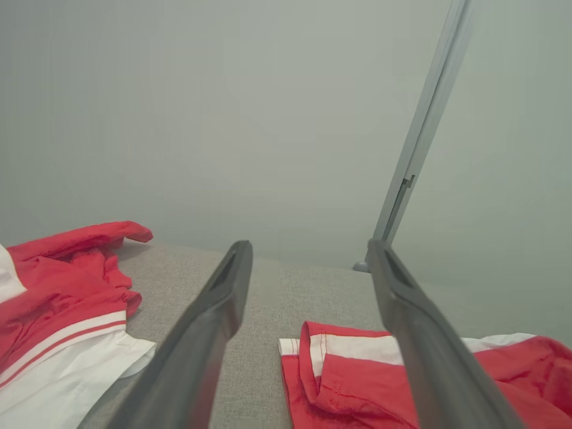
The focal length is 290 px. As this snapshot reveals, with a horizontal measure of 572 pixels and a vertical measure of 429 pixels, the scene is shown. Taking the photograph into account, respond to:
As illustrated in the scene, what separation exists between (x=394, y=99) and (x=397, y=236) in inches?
14.04

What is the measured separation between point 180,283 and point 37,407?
0.187m

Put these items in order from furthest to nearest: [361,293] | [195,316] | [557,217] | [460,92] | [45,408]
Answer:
[557,217] → [460,92] → [361,293] → [45,408] → [195,316]

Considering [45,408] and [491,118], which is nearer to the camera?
[45,408]

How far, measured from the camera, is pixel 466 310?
42.8 cm

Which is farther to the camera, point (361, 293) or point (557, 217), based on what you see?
point (557, 217)

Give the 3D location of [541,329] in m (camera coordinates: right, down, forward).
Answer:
(0.410, 0.184, 0.413)

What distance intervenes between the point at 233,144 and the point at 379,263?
0.627 meters

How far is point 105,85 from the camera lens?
627 millimetres

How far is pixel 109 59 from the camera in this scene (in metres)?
0.609

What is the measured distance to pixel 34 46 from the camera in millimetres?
597

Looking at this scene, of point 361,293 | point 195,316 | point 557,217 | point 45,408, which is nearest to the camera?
point 195,316

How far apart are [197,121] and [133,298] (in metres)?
0.456

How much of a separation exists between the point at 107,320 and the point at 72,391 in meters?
0.068

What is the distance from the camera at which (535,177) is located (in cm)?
72.0

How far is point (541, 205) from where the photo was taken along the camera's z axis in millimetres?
748

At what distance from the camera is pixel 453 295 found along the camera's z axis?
0.469 m

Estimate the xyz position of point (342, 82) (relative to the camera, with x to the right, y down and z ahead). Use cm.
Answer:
(12.3, -28.7, 63.4)

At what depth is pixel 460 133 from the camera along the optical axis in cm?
68.5

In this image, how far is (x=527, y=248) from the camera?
0.797m

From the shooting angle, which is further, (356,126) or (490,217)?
(490,217)

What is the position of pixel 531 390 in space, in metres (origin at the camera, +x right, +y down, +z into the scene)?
(0.240, 0.174, 0.249)

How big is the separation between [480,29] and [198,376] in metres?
0.830
